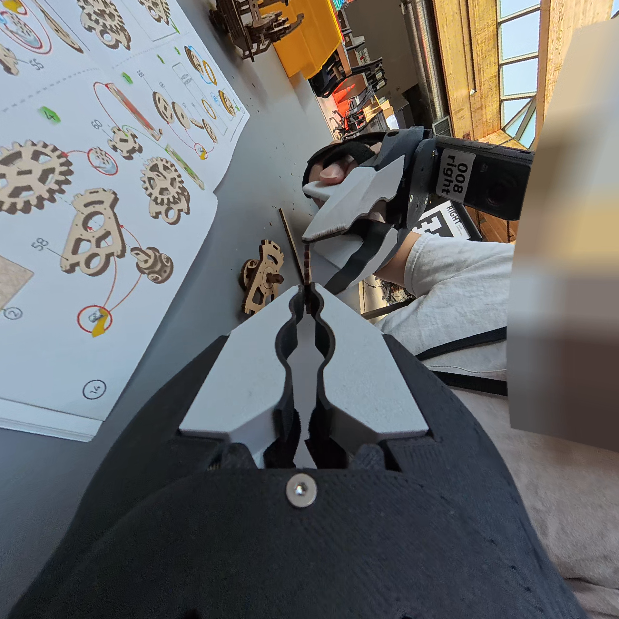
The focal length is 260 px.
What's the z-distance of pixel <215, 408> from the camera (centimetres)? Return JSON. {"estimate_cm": 7.0}
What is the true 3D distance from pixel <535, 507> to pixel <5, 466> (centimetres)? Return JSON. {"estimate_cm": 34.5}
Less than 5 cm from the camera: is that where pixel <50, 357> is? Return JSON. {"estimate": false}
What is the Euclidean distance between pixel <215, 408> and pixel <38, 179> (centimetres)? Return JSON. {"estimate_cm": 9.4}
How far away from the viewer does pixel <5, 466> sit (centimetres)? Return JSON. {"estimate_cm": 6.9}
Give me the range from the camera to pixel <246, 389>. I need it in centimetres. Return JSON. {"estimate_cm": 7.5}
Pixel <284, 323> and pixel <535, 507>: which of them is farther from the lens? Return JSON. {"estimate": "pixel <535, 507>"}
